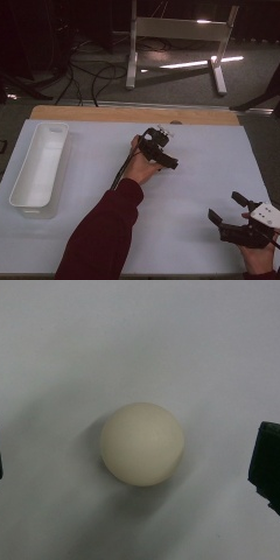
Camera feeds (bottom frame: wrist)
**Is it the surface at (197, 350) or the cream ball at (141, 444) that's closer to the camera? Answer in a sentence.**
In this photo, of the surface at (197, 350) and the cream ball at (141, 444), the one closer to the camera is the cream ball at (141, 444).

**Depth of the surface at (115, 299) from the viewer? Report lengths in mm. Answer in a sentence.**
Seen from the camera, the surface at (115, 299) lies at a depth of 182 mm.

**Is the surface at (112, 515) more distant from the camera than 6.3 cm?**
yep

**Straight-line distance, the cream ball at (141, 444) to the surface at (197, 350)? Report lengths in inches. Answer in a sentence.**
The distance of the cream ball at (141, 444) from the surface at (197, 350) is about 3.7 in.

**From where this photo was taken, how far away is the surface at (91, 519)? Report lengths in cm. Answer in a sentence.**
The distance from the camera to the surface at (91, 519) is 12.7 cm.

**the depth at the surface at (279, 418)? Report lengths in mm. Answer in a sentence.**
In camera coordinates, the surface at (279, 418) has a depth of 165 mm.

